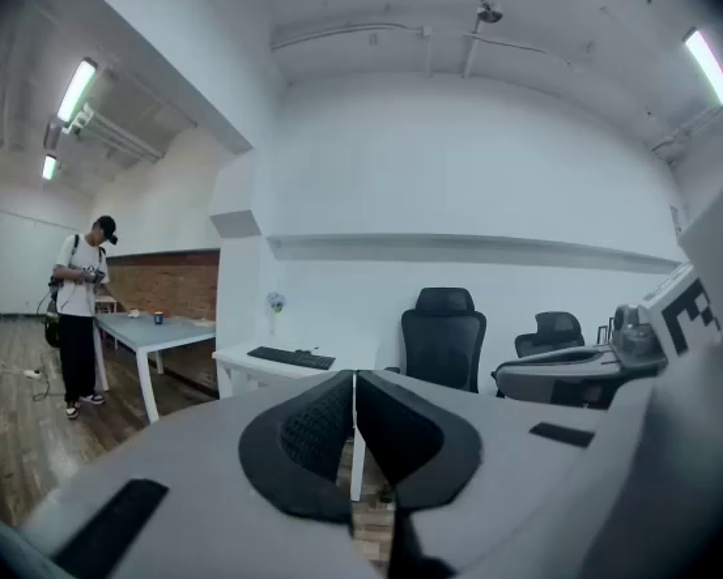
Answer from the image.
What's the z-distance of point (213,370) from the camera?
about 153.8 cm

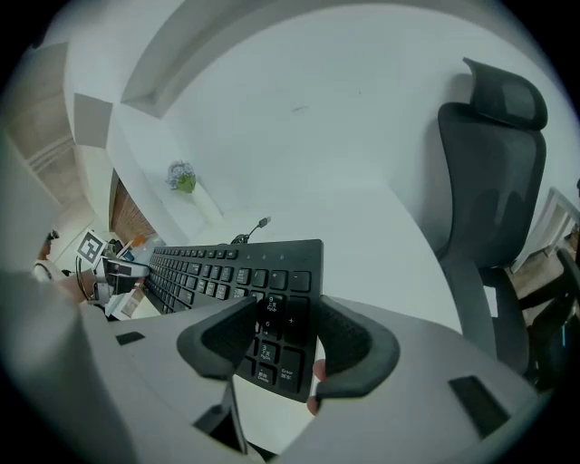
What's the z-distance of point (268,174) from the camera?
about 48.1 cm

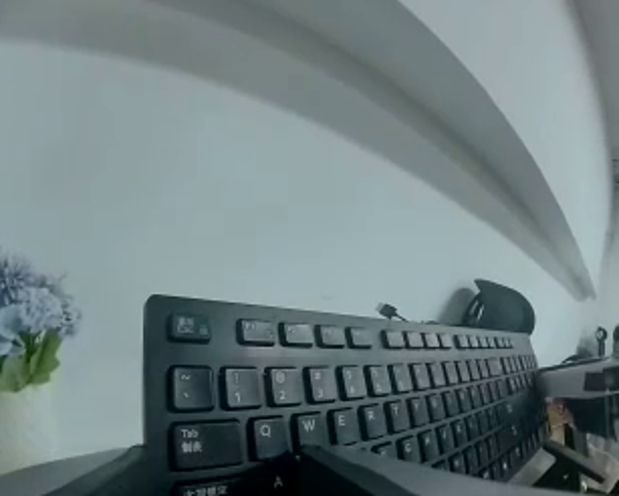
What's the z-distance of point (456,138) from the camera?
about 79.6 cm

